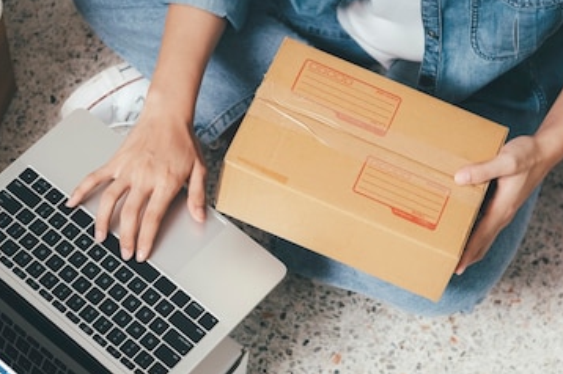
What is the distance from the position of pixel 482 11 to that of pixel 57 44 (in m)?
0.66

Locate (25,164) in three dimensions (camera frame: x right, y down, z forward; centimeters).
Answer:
(-26, -2, 101)

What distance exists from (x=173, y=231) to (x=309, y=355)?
1.05 feet

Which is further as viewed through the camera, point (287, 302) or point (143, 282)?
point (287, 302)

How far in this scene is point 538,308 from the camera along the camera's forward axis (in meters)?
1.27

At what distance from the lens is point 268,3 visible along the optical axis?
119 centimetres

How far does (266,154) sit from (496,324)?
527 millimetres

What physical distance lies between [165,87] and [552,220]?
0.60 m

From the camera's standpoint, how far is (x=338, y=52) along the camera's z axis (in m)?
1.20

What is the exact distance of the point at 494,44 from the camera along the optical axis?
1.05m

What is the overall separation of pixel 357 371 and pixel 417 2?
47cm

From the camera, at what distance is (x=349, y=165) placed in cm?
87

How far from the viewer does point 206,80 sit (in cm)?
119

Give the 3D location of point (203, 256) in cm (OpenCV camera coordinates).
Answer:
(-8, 7, 99)

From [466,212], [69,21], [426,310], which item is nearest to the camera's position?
[466,212]

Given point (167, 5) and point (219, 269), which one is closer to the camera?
point (219, 269)

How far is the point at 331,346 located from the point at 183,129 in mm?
381

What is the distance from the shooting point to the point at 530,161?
38.3 inches

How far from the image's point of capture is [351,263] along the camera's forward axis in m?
0.91

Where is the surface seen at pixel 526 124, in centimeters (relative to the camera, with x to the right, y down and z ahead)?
(29, -7, 115)

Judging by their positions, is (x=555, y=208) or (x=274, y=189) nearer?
(x=274, y=189)

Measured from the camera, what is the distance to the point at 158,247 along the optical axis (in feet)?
3.23

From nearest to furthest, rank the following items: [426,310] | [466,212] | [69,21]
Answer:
[466,212] < [426,310] < [69,21]
